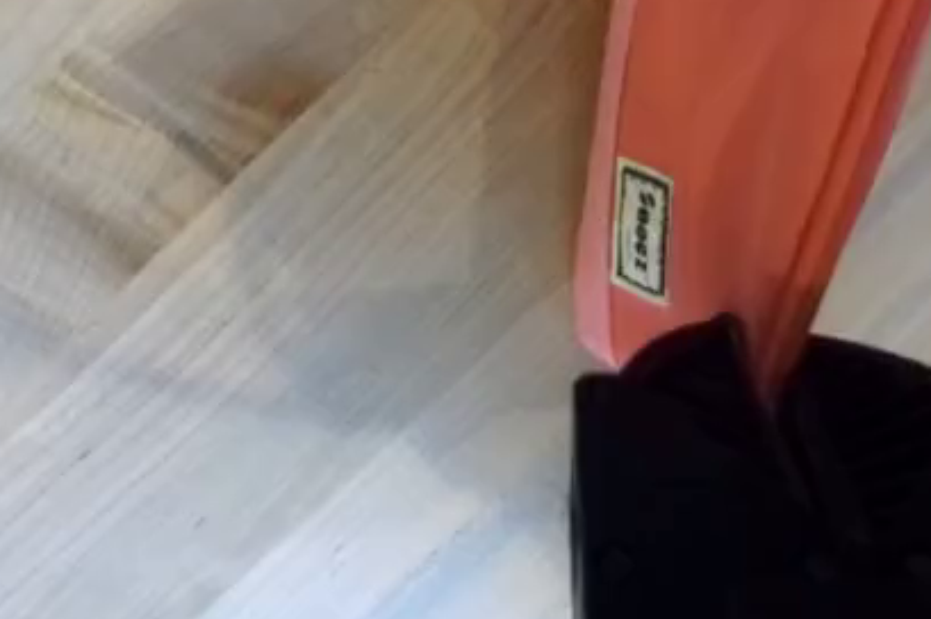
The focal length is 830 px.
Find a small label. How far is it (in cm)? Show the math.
Position in the image: (643, 190)
Endpoints: (638, 295), (645, 168)
Span in the image = √((645 − 638)² + (295 − 168)²) = 127 px
Actual span ≈ 3.3 cm
Depth = focal length × actual span ÷ span in the image = 830 × 3.3 ÷ 127 = 21.6 cm
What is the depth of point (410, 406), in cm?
26.3
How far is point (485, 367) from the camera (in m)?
0.266
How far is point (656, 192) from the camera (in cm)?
20.5
